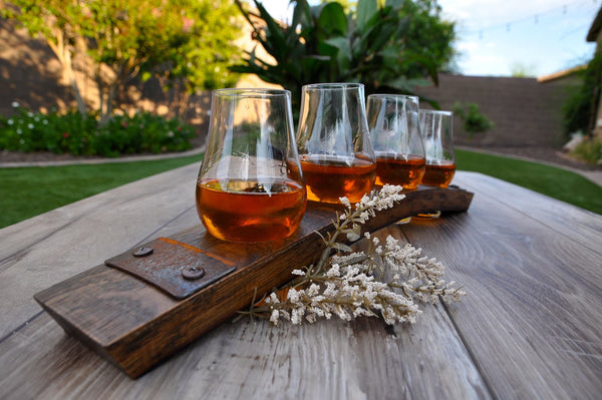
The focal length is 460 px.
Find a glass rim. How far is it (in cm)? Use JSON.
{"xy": [251, 92], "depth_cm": 32.9}
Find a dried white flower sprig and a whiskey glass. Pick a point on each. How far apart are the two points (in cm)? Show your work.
Dried white flower sprig: at (360, 275), depth ~ 31.7 cm
Whiskey glass: at (250, 167), depth ~ 34.4 cm
Offset across the image ~ 10.9 cm
Depth offset = 34.4 - 31.7 = 2.7 cm
Straight-line distance = sqrt(offset across the image**2 + depth offset**2) = sqrt(10.9**2 + 2.7**2) = 11.2 cm
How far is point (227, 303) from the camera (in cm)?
30.6
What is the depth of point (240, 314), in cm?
32.2
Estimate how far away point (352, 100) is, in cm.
42.4
